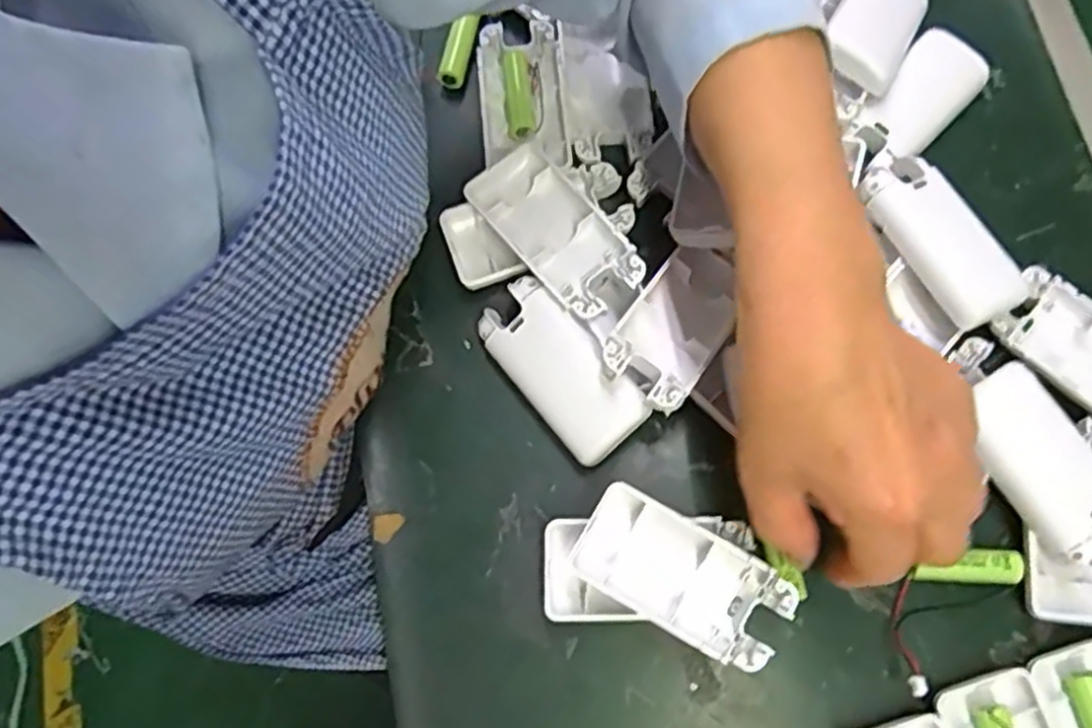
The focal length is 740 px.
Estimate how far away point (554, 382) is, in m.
0.352
